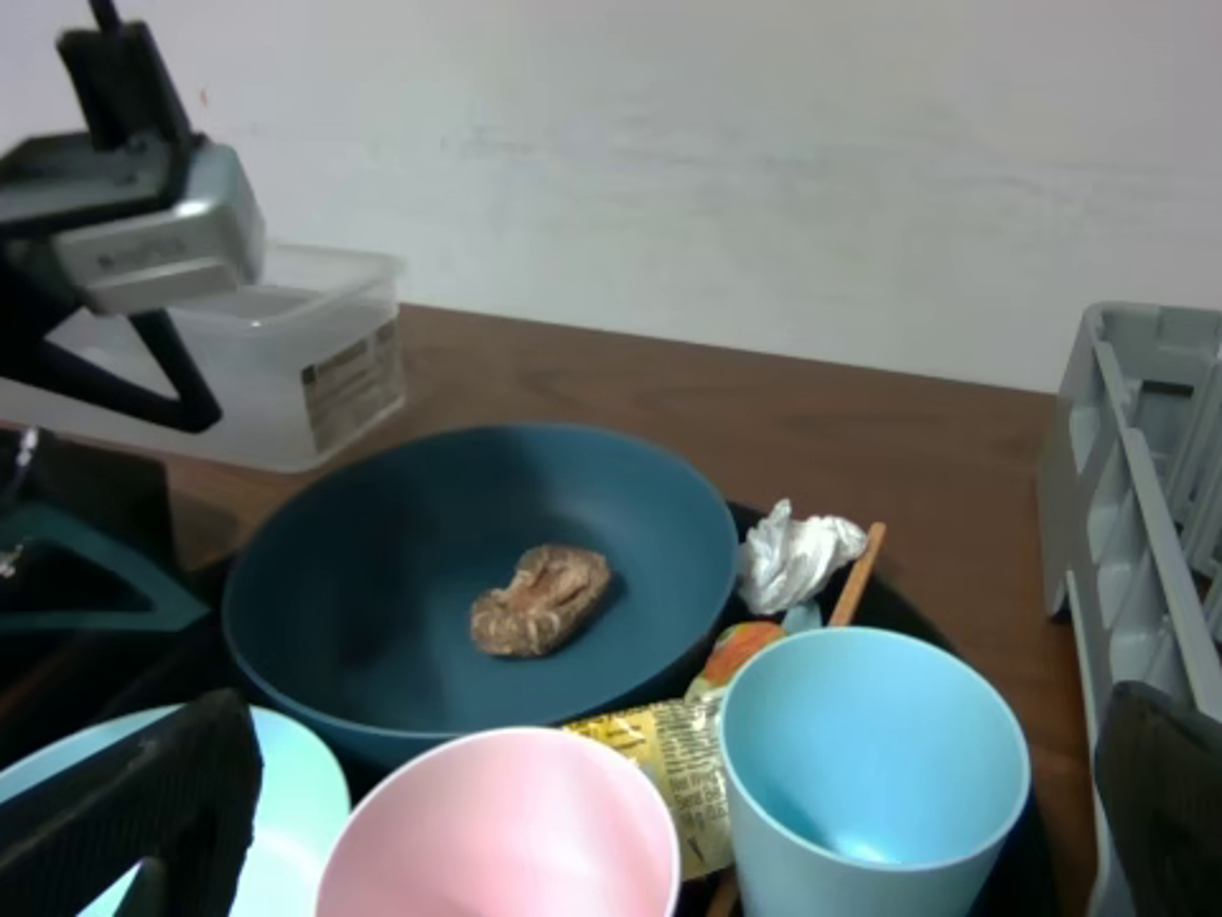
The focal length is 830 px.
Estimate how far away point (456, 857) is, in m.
0.21
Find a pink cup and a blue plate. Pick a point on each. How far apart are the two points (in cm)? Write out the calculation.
Pink cup: at (518, 824), depth ≈ 21.2 cm
Blue plate: at (370, 561), depth ≈ 38.1 cm
Difference in the image plane ≈ 11.1 cm
Depth difference = 38.1 − 21.2 = 16.9 cm
Total distance = √(difference in the image plane² + depth difference²) = √(11.1² + 16.9²) = 20.2 cm
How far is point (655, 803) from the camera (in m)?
0.19
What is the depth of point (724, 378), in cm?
60.2
